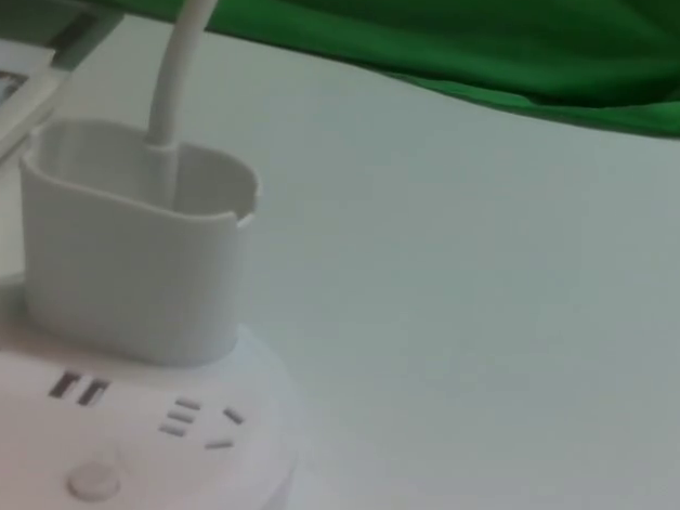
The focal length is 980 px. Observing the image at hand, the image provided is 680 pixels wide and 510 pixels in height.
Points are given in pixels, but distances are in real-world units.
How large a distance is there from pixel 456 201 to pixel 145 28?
239 mm

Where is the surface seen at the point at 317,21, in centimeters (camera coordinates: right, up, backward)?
(-1.4, 15.4, -66.3)

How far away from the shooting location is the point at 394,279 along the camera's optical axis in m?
0.442

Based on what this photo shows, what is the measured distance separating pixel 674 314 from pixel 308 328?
0.180m

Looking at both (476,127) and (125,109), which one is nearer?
(125,109)

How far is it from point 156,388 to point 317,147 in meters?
0.268

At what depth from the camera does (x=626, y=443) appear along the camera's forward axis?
1.206ft

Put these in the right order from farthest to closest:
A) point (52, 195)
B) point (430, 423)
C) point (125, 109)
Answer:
1. point (125, 109)
2. point (430, 423)
3. point (52, 195)

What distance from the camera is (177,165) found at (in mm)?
308

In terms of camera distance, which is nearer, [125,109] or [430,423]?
[430,423]

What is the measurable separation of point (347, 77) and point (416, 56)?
5.9 cm

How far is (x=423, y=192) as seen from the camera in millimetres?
520

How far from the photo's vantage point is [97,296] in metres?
0.302

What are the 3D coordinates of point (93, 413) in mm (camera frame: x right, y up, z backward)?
(-71, -46, -286)

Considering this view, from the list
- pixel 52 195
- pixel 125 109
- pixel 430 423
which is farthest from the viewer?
pixel 125 109

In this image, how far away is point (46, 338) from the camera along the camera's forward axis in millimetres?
312

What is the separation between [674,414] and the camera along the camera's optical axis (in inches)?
15.33

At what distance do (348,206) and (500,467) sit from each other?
0.615 feet

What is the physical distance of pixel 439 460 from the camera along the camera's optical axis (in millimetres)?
342

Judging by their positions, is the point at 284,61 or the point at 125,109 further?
the point at 284,61

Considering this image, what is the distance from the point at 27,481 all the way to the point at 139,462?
0.029 m

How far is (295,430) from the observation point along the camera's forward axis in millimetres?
302

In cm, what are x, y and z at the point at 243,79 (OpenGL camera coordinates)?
(-5.8, 10.5, -60.4)
